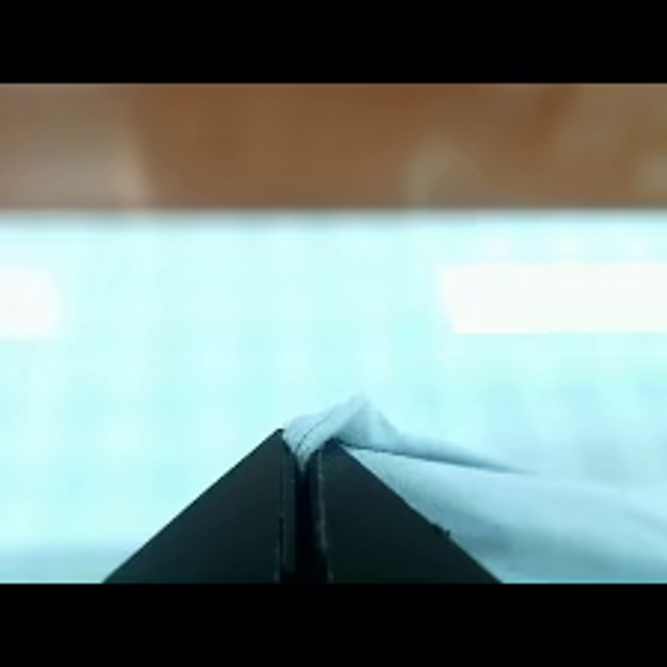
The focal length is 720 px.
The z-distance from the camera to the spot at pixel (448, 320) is 705 millimetres.
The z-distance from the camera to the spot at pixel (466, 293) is 724 millimetres.
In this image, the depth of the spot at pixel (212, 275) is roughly 712 millimetres.
